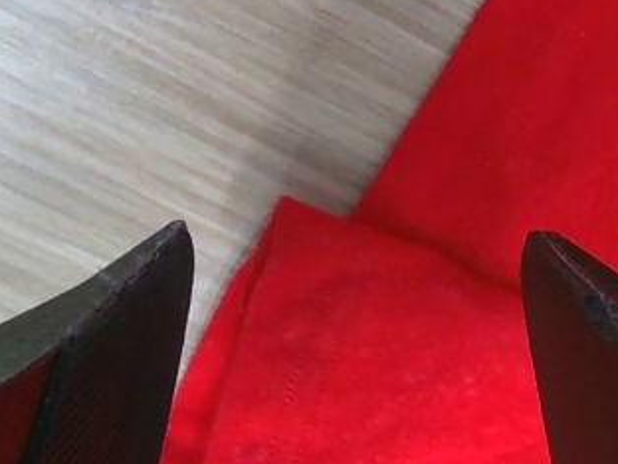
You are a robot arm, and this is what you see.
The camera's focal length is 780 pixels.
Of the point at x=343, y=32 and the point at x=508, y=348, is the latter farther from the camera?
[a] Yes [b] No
[a]

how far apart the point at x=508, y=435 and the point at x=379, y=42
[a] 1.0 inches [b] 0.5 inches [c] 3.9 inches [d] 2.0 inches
[c]

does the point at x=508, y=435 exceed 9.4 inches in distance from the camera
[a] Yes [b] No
[b]

